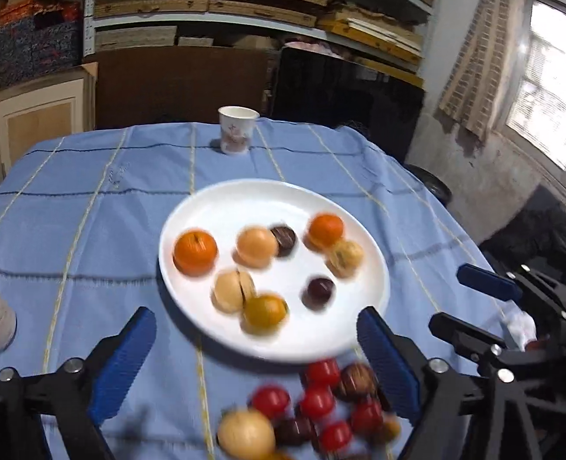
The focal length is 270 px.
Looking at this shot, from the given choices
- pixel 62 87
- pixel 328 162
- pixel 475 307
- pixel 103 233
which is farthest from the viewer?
pixel 62 87

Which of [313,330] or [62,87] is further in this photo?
[62,87]

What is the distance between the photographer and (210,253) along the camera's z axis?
0.849 feet

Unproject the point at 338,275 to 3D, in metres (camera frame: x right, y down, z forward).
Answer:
(0.068, 0.054, 0.318)

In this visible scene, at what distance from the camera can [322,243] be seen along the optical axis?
328mm

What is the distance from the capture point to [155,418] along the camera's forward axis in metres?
0.159

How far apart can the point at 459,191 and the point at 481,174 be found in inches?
8.12

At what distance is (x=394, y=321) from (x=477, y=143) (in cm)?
152.1

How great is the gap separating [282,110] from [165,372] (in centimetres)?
129.7

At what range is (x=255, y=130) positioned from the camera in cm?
60.7

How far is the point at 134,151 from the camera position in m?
0.448

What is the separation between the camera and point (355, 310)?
0.910 feet

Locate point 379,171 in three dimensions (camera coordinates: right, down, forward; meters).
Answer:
(0.215, -0.129, 0.559)

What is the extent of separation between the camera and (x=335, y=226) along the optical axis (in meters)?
0.325

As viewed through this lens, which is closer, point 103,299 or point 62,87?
point 103,299

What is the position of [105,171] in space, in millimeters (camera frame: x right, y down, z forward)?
(-303, -106, 385)

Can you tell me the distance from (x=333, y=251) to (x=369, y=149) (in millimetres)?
422

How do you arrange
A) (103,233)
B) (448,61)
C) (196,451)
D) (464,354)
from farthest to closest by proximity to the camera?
1. (448,61)
2. (103,233)
3. (196,451)
4. (464,354)

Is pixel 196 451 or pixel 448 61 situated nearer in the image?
pixel 196 451

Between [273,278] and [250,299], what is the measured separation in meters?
0.068

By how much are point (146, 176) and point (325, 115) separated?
1169mm

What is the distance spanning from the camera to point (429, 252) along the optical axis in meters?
0.406

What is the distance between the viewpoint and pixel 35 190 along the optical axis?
0.992 ft
